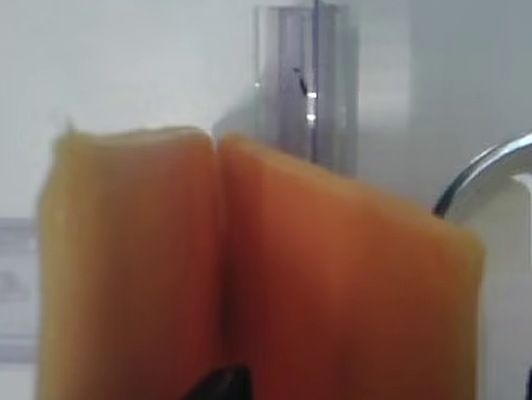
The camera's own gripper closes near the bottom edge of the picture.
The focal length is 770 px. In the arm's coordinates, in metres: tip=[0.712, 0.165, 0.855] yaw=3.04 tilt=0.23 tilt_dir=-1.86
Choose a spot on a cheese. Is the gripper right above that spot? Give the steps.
Cheese: pixel (351, 380)
Spot straight below the gripper: (389, 397)
Error right in the image ≈ -0.005 m
Error up in the image ≈ 0.003 m
Image right, in the arm's axes = (cos(yaw), sin(yaw)) = (cos(3.04), sin(3.04)) = (-0.995, 0.101)
Image up, in the arm's axes = (-sin(yaw), cos(yaw)) = (-0.101, -0.995)
Move = error right × image right + error up × image up = -0.005 × (-0.995, 0.101) + 0.003 × (-0.101, -0.995) = (0.005, -0.003) m
Goal = tip + move = (0.712, 0.165) + (0.005, -0.003) = (0.717, 0.162) m
Length of the move = √(0.005² + (-0.003)²) = 0.006 m
Lined up (within 0.02 m)? 0.006 < 0.02, so yes
